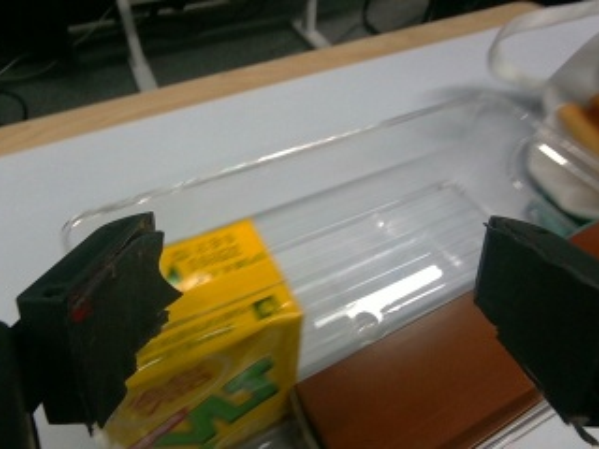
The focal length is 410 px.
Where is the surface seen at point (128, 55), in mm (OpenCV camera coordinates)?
(-727, -719, 1685)

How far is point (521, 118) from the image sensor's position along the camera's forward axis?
14.68 inches

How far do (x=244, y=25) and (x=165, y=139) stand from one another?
1.777 m

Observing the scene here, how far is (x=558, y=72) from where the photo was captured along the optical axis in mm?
324

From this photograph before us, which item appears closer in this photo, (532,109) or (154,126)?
(154,126)

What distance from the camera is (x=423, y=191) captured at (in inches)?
12.20

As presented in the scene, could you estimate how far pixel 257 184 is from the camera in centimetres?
30.9

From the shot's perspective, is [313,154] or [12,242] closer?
[12,242]

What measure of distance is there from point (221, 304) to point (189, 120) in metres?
0.283

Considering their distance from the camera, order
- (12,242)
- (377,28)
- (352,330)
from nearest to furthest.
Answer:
(352,330), (12,242), (377,28)

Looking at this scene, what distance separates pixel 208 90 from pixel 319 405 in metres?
0.366

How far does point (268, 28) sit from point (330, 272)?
187.8cm

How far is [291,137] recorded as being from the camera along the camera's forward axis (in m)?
0.349

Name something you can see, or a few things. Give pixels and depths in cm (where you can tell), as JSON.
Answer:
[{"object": "clear plastic box", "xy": [409, 232]}, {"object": "brown block", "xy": [429, 384], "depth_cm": 15.4}]

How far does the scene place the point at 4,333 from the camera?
0.058 m

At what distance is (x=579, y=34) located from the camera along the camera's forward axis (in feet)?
1.633

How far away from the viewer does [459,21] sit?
1.829ft

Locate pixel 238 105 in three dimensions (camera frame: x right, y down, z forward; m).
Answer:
(-0.057, -0.111, 0.377)
